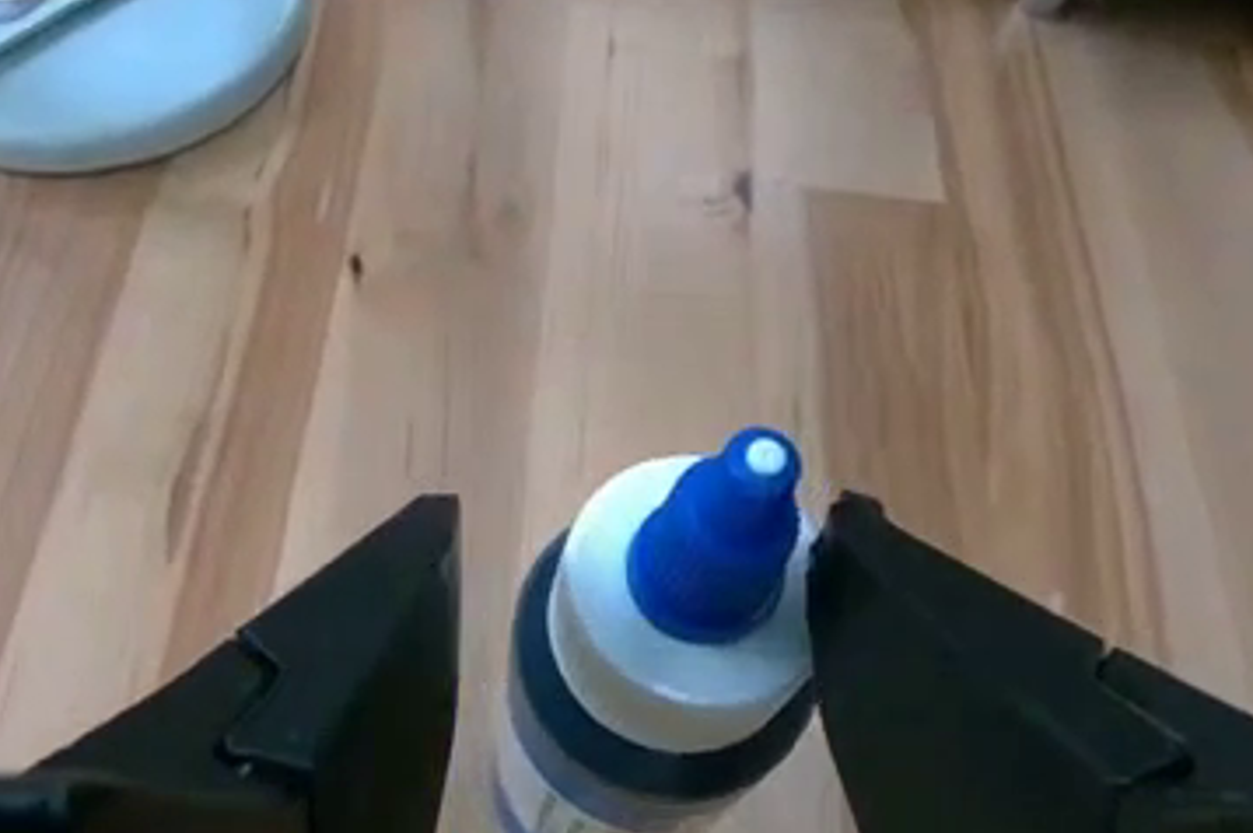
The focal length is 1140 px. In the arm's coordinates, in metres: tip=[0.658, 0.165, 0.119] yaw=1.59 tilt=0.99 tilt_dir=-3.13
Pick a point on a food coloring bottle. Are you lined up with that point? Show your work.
Food coloring bottle: at (645, 687)
Going straight down, the gripper lands at: (655, 562)
Error right in the image ~ -0.001 m
Error up in the image ~ -0.010 m
Image right, in the arm's axes = (cos(yaw), sin(yaw)) = (cos(1.59), sin(1.59)) = (-0.019, 1.000)
Image up, in the arm's axes = (-sin(yaw), cos(yaw)) = (-1.000, -0.019)
Move = error right * image right + error up * image up = -0.001 * (-0.019, 1.000) + (-0.010) * (-1.000, -0.019) = (0.010, -0.001) m
Target = tip + move = (0.658, 0.165) + (0.010, -0.001) = (0.668, 0.164) m
Distance to move = sqrt(0.010**2 + (-0.001)**2) = 0.010 m
Lined up (within 0.02 m)? 0.010 < 0.02, so yes
